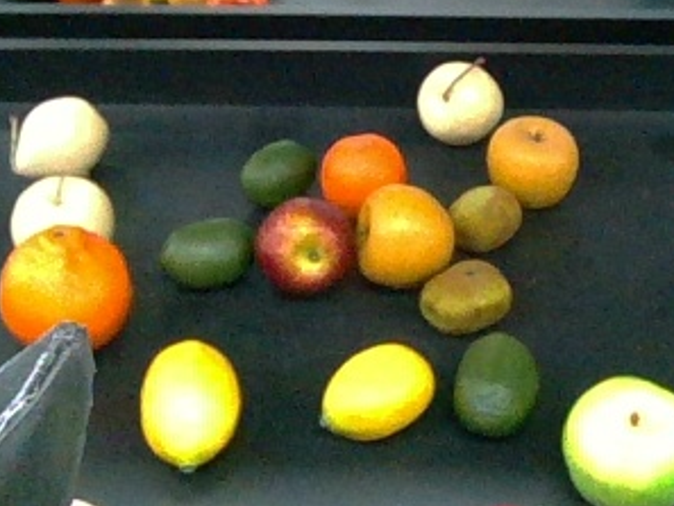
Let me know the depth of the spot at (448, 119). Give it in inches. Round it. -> roughly 36 inches
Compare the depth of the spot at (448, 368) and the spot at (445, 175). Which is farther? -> the spot at (445, 175)
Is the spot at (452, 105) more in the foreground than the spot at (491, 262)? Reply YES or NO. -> NO
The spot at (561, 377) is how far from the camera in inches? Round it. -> roughly 26 inches
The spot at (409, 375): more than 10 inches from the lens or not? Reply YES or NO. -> YES
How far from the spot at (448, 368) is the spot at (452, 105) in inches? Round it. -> roughly 13 inches
